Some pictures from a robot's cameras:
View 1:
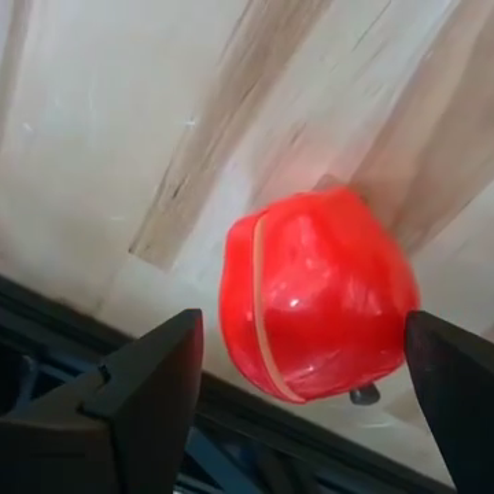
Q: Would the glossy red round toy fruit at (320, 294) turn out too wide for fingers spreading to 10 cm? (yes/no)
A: no
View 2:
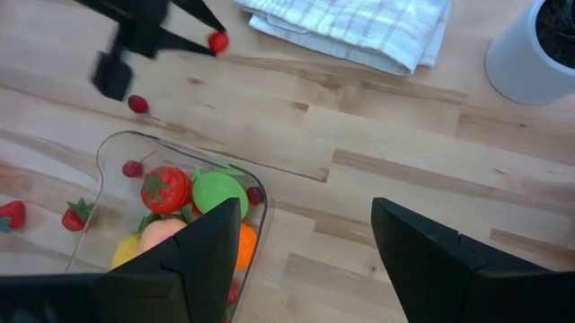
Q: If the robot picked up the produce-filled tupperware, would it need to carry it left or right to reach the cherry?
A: right
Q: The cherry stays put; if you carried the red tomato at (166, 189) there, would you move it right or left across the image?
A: right
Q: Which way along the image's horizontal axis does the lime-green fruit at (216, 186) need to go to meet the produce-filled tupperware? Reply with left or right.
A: left
